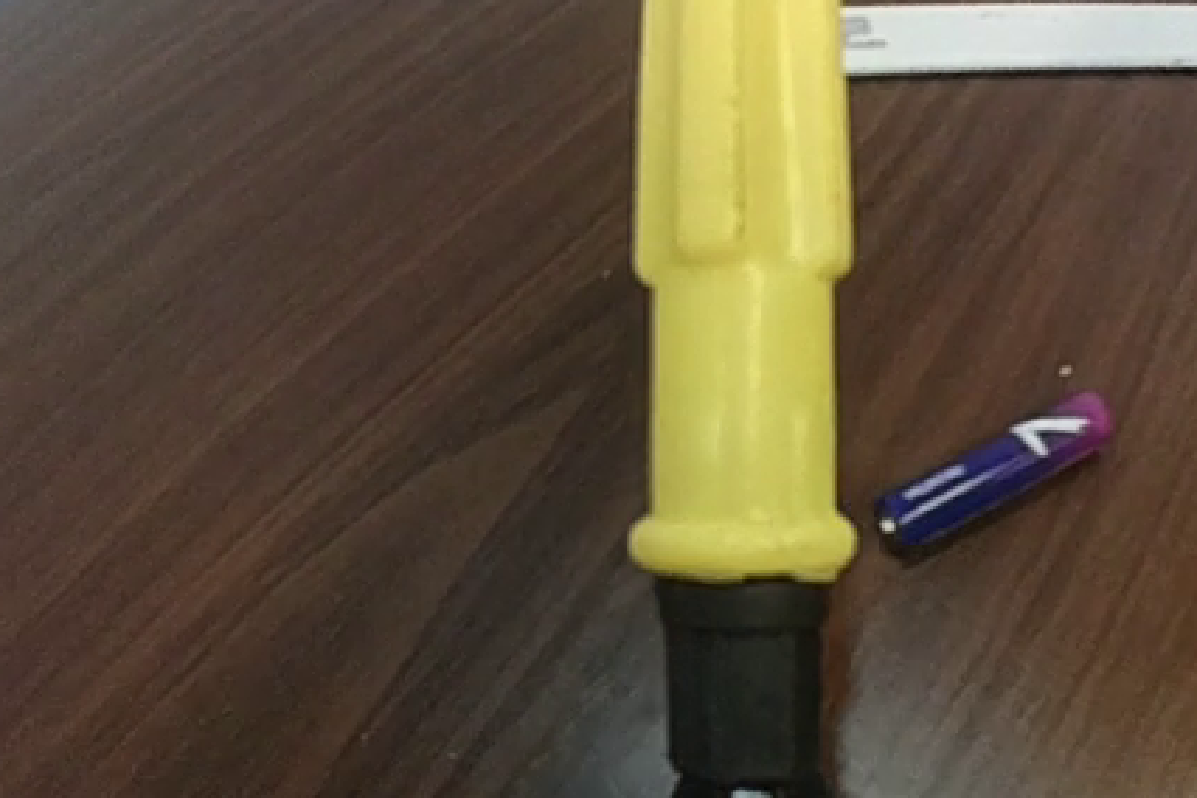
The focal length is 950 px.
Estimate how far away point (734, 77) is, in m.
0.08
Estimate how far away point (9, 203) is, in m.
0.24
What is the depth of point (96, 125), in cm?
26.1
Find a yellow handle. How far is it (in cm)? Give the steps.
Pixel: (746, 212)
Edge pixels: (639, 172), (847, 172)
Span in pixels = 847 − 639 = 208 px
Physical span ≈ 1.8 cm
Depth = focal length × physical span / span in pixels = 950 × 1.8 / 208 = 8.2 cm
